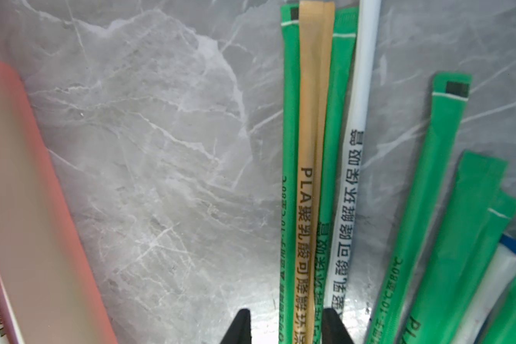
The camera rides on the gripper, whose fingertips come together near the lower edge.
Report the distance the white straw near (369, 20) lies ahead of the fingertips along the gripper's heading. 6.1 cm
What's the left-right, up-down, front-back correction to get the jaws on the green straw near (449, 83)? Right 6.2 cm, up 7.3 cm and forward 4.3 cm
The white straw near (369, 20) sits on which side of the fingers, left or right? Right
